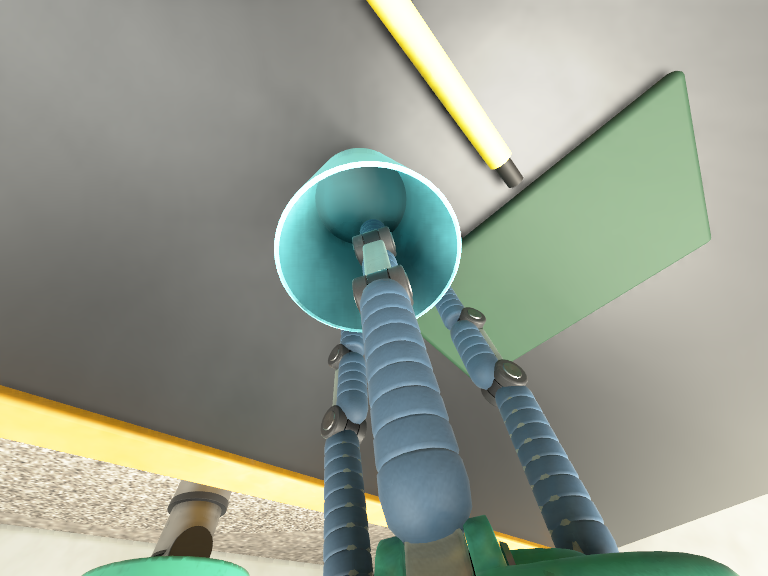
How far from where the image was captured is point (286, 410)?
10.85 inches

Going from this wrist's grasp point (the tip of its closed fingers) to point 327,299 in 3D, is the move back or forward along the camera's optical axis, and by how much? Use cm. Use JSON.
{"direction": "back", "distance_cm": 5.6}

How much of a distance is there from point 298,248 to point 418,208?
0.07m

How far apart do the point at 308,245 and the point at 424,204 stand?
5.9 centimetres

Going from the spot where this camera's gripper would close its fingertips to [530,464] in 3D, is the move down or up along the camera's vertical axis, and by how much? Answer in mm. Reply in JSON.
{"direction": "down", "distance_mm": 59}

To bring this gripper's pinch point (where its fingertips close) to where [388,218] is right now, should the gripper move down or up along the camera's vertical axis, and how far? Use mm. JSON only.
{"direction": "up", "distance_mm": 46}

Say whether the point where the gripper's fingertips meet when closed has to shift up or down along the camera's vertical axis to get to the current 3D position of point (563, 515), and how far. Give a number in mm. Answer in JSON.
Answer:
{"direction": "down", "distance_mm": 65}

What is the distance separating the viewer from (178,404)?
0.25 meters

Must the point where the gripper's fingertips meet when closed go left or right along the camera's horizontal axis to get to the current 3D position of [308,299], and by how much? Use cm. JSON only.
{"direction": "left", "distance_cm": 3.5}

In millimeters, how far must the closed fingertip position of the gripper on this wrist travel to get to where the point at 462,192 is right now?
80

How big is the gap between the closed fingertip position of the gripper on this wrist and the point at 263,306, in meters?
0.10

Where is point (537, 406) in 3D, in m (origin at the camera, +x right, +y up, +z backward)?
(0.062, -0.048, -0.111)

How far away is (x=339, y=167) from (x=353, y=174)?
0.272 feet

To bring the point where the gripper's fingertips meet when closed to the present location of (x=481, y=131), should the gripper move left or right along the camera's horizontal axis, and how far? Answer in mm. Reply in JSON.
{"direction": "right", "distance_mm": 48}

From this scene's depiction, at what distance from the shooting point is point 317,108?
0.479ft

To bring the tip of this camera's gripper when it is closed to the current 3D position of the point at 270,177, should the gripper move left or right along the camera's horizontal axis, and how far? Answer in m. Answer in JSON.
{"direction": "left", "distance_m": 0.072}

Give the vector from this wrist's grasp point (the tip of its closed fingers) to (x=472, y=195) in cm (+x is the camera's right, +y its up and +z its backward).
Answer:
(5.4, 6.3, -0.4)

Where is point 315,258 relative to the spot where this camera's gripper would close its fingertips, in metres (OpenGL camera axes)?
(-0.039, 0.017, 0.041)

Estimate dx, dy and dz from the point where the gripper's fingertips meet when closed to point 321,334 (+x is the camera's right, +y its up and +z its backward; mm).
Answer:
(-57, -37, -52)

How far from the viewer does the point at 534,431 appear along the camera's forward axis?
0.10 m
